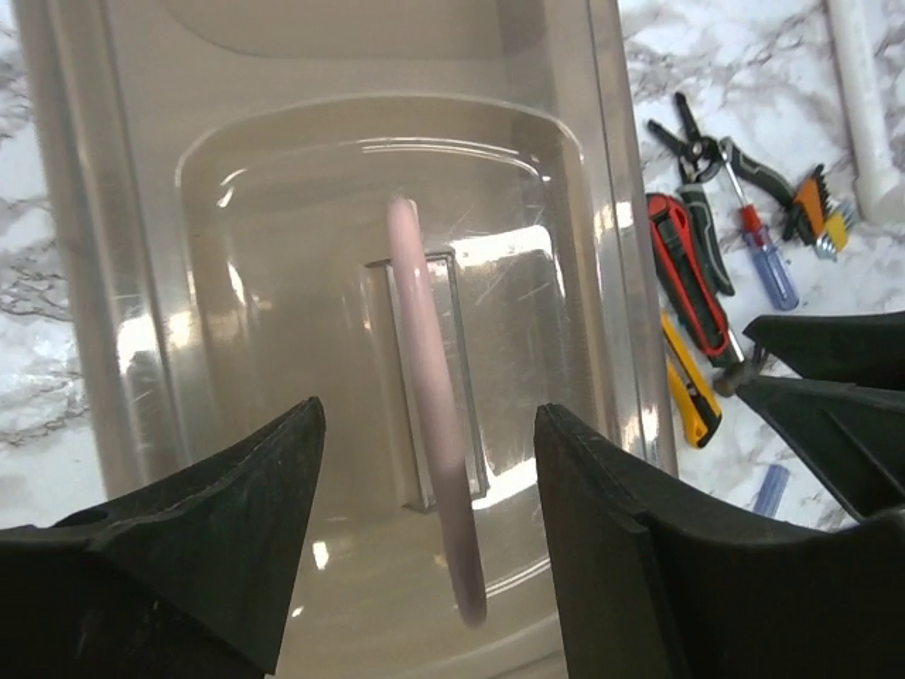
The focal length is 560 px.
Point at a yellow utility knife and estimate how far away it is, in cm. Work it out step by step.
Location: (693, 395)
Edge pixels: (668, 318), (708, 441)
Size in the image = sqrt((708 - 668)**2 + (441 - 318)**2) = 129 px
Physical size ~ 11.0 cm
Depth = focal length * physical size / size in the image = 560 * 11.0 / 129 = 47.8 cm
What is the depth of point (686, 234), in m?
0.438
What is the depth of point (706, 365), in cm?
47.6
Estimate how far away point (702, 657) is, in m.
0.060
